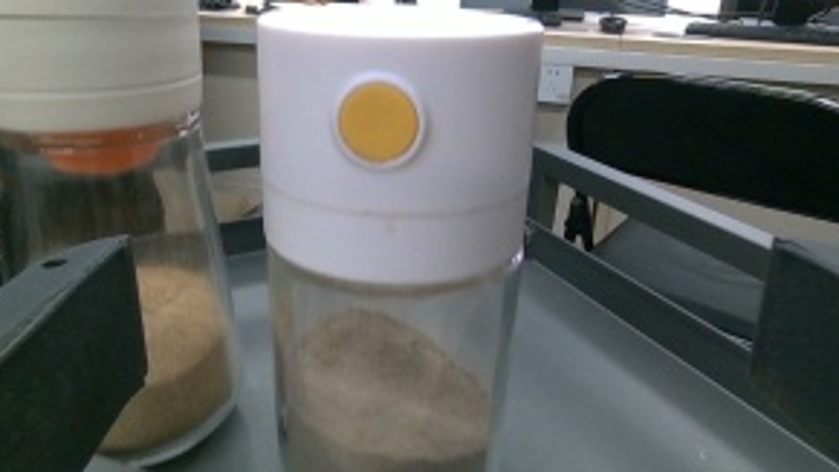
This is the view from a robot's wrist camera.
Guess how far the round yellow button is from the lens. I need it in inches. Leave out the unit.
5

